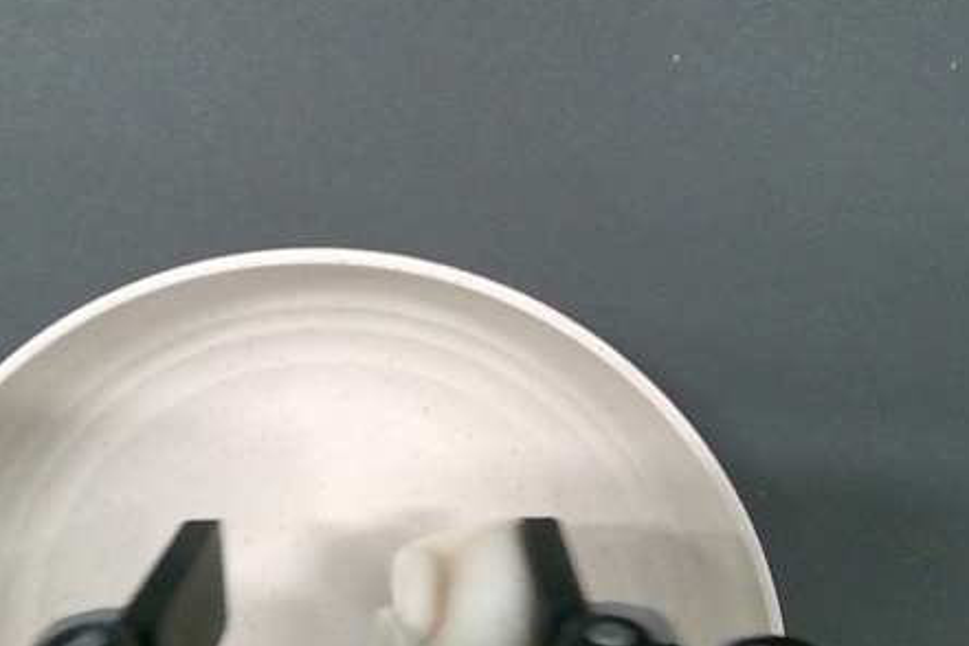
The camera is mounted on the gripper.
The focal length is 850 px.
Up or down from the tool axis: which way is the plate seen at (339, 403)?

up

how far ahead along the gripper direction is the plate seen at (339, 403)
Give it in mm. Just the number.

34

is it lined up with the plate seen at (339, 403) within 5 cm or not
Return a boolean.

True

